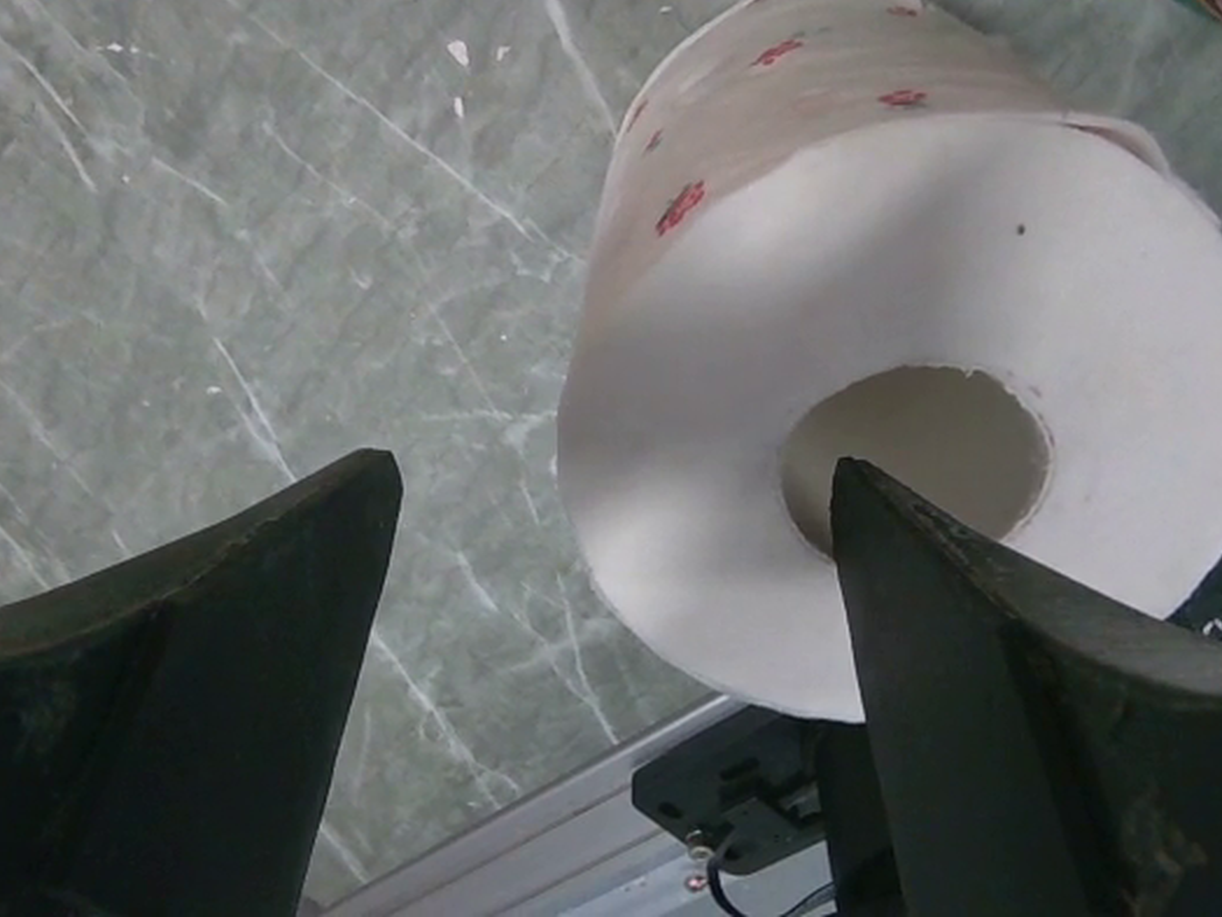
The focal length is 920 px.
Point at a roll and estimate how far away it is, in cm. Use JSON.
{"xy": [871, 250], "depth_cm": 11.6}
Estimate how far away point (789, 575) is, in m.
0.14
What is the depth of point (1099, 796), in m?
0.07
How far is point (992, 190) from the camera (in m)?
0.11
